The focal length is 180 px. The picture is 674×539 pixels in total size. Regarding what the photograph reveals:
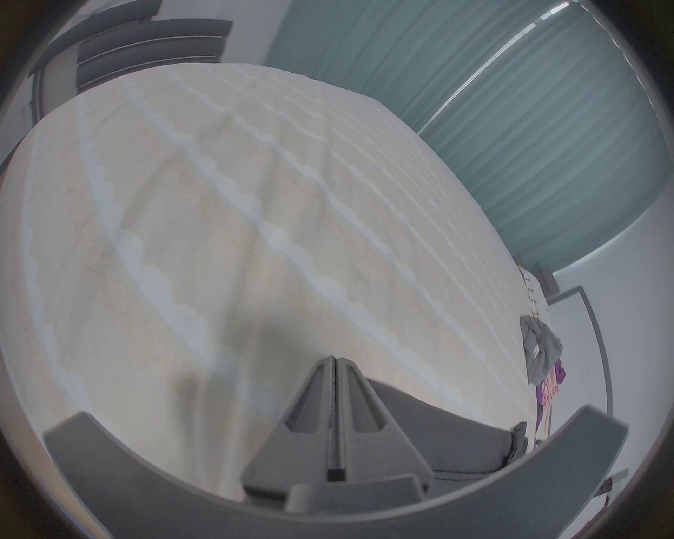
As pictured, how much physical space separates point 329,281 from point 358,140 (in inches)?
11.16

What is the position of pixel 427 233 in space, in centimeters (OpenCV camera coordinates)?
(13.4, -5.4, 24.8)

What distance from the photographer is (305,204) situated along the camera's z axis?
14.6 cm

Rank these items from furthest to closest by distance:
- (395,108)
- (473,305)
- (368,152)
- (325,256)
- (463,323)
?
(395,108) → (368,152) → (473,305) → (463,323) → (325,256)

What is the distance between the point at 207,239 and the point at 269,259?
4.0cm

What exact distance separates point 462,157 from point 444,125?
27.1 cm

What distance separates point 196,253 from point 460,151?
5.341 feet

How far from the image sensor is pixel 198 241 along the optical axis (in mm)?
91

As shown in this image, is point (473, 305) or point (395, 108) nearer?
point (473, 305)

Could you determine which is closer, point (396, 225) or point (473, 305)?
point (396, 225)

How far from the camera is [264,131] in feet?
0.536

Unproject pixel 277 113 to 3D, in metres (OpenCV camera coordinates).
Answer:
(-0.081, -0.216, 0.197)

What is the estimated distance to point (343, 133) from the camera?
0.265 meters

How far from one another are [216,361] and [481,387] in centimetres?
29.9

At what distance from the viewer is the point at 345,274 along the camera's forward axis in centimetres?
13.8

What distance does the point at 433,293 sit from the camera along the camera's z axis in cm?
19.3

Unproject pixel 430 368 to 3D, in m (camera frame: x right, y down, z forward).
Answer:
(0.087, 0.091, 0.144)

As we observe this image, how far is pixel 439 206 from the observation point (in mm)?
350

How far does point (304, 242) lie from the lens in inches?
5.13

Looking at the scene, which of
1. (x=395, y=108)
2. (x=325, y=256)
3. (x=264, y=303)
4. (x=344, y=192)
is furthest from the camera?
(x=395, y=108)

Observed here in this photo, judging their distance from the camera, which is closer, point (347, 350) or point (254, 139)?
point (347, 350)

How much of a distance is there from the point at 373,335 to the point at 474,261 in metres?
0.338

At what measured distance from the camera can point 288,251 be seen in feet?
0.396
